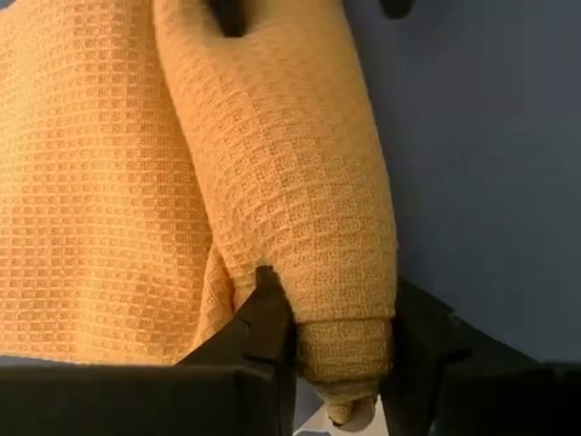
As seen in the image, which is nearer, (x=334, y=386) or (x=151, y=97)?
(x=334, y=386)

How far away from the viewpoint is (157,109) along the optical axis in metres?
0.117

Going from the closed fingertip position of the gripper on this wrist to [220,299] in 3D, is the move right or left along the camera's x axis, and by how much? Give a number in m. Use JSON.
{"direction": "left", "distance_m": 0.030}

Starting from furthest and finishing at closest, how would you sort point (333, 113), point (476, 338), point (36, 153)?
point (36, 153) → point (333, 113) → point (476, 338)

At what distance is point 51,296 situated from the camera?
0.406 feet

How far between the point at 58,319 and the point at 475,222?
12.6 centimetres

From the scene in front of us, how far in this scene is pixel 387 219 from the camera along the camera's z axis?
94 millimetres

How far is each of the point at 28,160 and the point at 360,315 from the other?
11.8cm

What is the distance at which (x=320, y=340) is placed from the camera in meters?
0.079

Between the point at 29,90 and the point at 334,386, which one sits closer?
the point at 334,386

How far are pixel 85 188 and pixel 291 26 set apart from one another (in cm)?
8.0

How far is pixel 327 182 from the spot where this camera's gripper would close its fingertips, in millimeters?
34

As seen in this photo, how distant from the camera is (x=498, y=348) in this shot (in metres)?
0.062

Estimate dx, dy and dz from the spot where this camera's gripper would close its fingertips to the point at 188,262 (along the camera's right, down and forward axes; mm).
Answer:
(-41, -8, 4)

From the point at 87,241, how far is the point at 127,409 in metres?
0.100

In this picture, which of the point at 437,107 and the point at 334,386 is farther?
the point at 437,107

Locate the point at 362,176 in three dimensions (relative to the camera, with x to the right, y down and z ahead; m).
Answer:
(0.017, -0.010, 0.094)

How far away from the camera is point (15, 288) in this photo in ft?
0.411

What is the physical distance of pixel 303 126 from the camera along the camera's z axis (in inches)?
3.71

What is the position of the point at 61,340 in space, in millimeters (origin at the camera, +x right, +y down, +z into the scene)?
(-72, 38, 122)

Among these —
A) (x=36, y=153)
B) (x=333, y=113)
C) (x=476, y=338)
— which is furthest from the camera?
(x=36, y=153)

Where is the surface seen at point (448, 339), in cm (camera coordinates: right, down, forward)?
(2.6, 2.0, 6.5)

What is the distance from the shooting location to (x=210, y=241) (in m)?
0.114

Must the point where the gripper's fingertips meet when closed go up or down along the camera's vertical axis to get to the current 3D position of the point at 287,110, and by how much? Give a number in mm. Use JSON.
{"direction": "up", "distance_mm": 46}

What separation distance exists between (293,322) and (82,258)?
0.261ft

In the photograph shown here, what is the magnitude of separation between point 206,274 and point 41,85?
0.084 meters

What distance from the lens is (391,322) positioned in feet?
0.263
